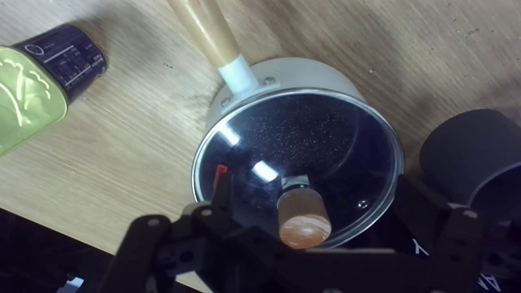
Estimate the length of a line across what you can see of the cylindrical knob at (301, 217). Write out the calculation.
True span ≈ 3.6 cm
Edges: (278, 226), (325, 209)
Apparent span = √((325 - 278)² + (226 - 209)²) = 50 px
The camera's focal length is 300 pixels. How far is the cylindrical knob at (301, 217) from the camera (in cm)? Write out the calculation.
Depth = focal length · true span / apparent span = 300 · 3.6 / 50 = 21.6 cm
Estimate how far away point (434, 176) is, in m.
0.310
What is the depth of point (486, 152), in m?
0.262
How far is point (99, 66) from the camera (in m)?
0.240
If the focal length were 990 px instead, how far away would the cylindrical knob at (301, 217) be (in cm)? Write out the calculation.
Depth = focal length · true span / apparent span = 990 · 3.6 / 50 = 71.3 cm
